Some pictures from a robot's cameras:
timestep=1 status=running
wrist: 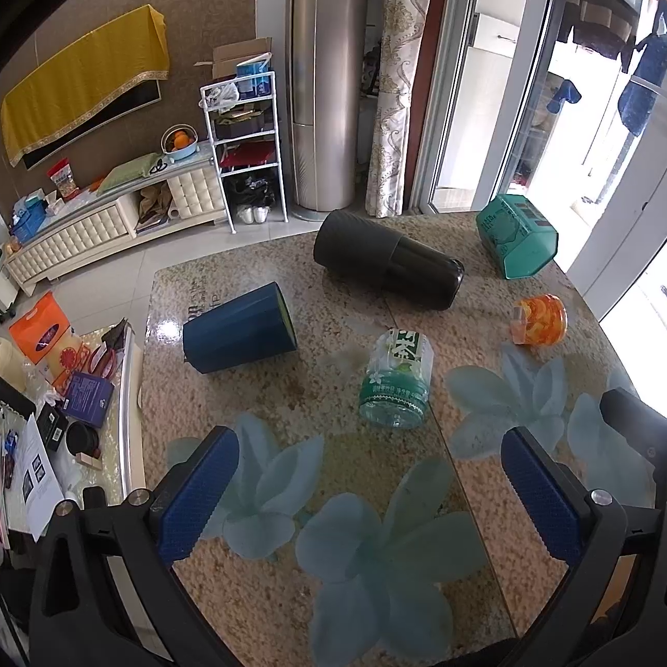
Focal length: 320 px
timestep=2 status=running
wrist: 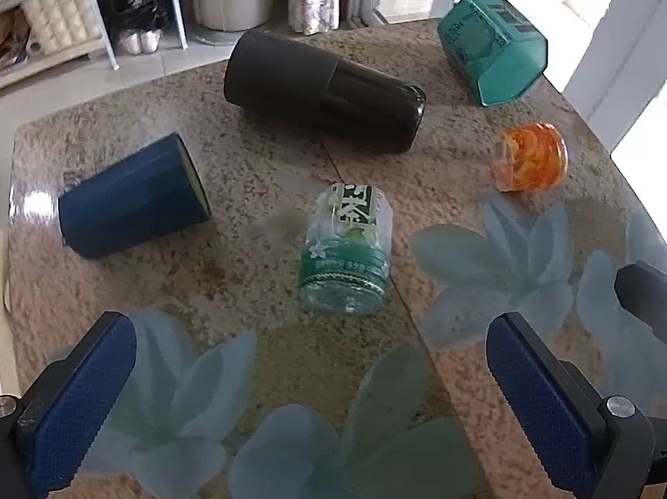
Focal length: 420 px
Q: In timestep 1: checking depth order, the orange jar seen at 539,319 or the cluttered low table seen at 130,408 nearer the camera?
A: orange jar
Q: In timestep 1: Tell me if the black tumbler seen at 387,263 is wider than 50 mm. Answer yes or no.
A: Yes
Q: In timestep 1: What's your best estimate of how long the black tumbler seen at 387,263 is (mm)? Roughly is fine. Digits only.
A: 180
